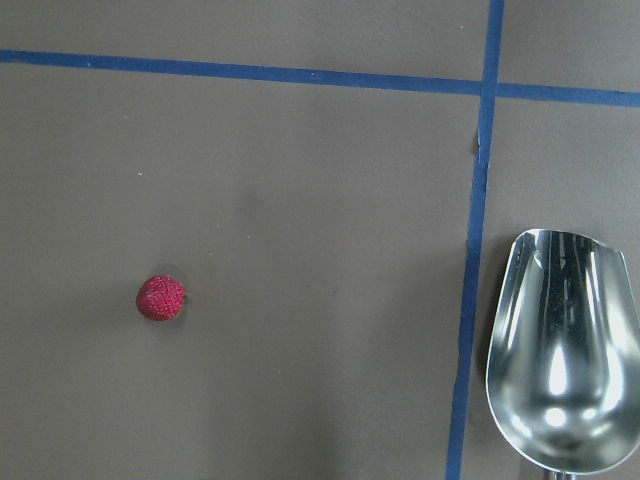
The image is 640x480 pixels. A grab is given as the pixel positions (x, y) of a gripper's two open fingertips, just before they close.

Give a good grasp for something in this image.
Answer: [[155, 261], [177, 332]]

